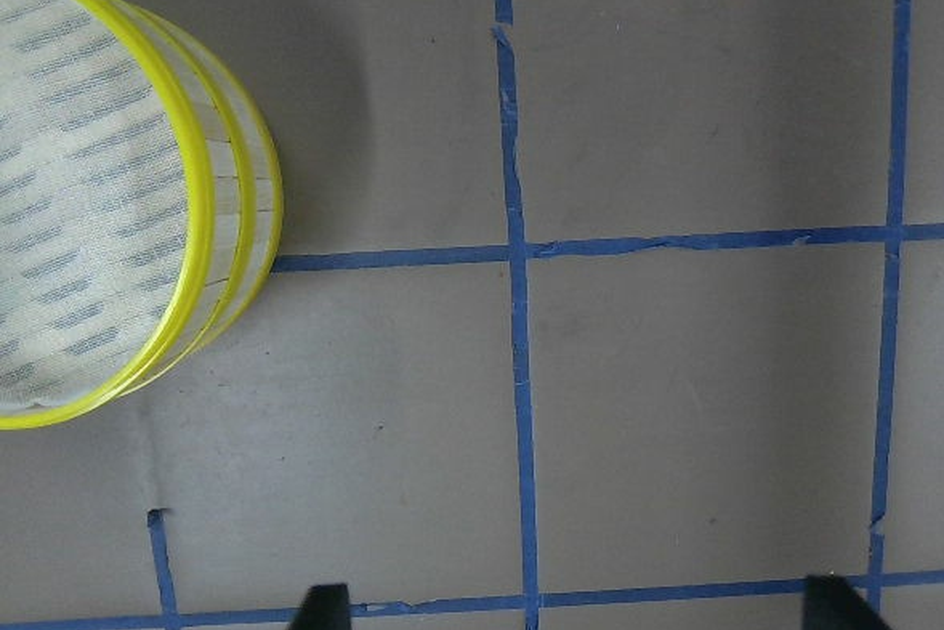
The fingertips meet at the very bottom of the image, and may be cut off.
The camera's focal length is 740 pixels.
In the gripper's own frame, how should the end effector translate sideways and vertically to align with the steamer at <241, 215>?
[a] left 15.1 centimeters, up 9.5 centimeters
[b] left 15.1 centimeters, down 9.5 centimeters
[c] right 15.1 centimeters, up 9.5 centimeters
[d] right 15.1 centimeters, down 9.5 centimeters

a

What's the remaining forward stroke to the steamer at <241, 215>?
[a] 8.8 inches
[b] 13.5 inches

a

